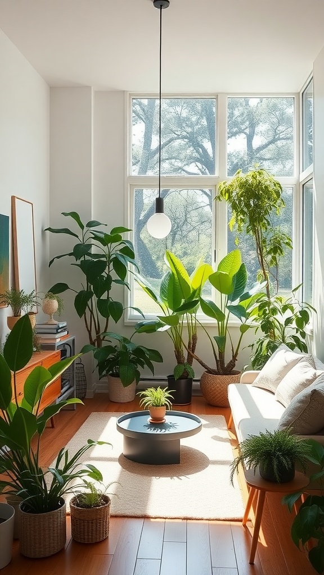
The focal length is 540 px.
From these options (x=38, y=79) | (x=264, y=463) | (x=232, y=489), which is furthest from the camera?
(x=38, y=79)

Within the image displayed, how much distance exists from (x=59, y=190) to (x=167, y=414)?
295 cm

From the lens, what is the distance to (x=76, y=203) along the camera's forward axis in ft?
19.4

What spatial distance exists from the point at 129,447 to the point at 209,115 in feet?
12.6

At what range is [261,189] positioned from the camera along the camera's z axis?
5.08 m

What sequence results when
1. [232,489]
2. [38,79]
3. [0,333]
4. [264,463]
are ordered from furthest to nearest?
[38,79] → [0,333] → [232,489] → [264,463]

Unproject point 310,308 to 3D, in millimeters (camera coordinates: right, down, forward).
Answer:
(1328, 188, 4812)

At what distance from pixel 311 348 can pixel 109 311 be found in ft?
6.53

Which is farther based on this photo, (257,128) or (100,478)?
(257,128)

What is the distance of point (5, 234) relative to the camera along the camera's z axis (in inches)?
175

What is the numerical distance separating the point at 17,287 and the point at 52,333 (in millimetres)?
511

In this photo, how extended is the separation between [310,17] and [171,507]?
363 cm

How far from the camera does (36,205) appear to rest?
5430 mm

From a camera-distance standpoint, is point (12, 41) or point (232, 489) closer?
point (232, 489)

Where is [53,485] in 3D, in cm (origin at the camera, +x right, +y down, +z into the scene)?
(-53, 96, 262)

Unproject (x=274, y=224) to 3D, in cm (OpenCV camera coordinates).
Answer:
(124, -69, 596)

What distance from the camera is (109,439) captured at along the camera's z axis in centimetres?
429

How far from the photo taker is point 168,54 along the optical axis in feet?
15.9

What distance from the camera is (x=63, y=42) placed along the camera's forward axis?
461cm

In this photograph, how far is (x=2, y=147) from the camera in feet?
14.4

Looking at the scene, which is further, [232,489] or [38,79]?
[38,79]

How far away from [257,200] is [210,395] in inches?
78.0

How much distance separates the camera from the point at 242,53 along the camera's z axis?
4820 millimetres
